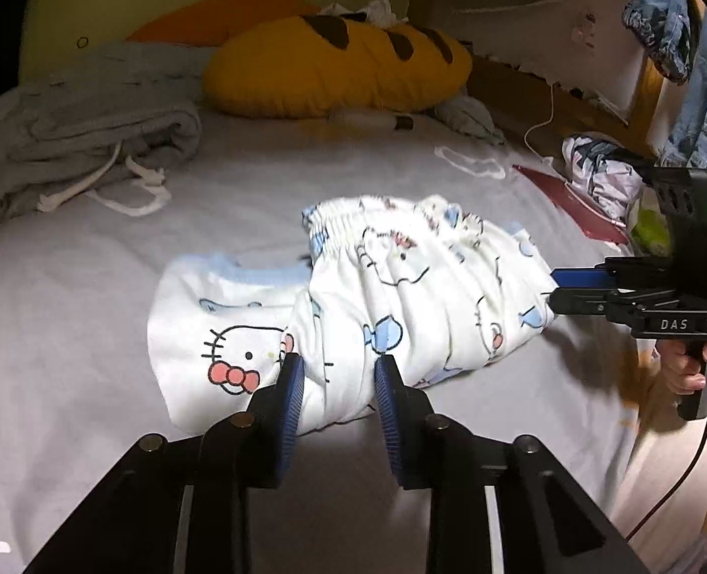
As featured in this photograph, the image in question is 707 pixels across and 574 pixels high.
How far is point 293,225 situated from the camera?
23.9 centimetres

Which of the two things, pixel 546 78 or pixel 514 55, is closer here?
pixel 546 78

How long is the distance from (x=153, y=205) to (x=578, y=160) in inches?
31.61

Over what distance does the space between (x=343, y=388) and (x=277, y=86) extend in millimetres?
451

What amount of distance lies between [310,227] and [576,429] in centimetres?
21.7

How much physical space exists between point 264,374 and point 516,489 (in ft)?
0.32

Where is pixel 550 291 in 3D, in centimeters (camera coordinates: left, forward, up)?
(-14.1, 18.8, -0.4)

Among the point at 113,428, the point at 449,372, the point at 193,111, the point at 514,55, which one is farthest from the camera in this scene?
the point at 514,55

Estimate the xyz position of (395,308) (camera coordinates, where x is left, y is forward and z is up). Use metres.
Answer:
(-0.019, 0.138, -0.010)

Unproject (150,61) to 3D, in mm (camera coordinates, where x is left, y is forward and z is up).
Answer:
(442, 427, 504)

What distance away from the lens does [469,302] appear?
15.0cm

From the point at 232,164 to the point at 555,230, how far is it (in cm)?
41.0

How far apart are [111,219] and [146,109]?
0.15m

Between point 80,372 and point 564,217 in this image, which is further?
point 564,217

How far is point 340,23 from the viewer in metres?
0.41

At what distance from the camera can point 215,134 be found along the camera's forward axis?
0.37 m

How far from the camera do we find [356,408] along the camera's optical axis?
127mm

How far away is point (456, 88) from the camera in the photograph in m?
0.65

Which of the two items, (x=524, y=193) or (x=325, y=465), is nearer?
(x=325, y=465)

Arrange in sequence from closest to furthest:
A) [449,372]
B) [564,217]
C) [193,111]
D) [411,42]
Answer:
[449,372] < [193,111] < [564,217] < [411,42]

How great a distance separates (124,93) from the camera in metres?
0.40

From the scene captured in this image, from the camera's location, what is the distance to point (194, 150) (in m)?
0.31

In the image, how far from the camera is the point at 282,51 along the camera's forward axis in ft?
1.20
